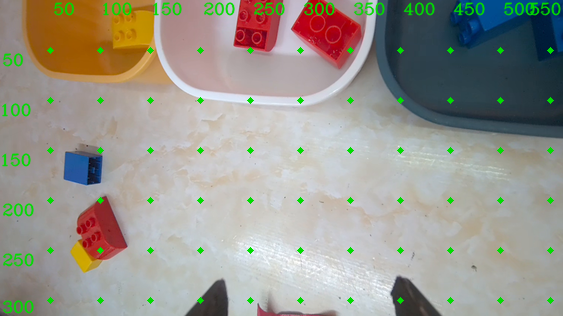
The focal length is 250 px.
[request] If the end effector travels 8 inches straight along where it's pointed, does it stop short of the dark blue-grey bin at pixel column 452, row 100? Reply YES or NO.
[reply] NO
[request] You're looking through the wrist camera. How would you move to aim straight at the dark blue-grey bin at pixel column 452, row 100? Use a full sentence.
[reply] Depth aside, aligning with the dark blue-grey bin at pixel column 452, row 100 needs a move of 4.5 inches to the right and 1.3 inches up.
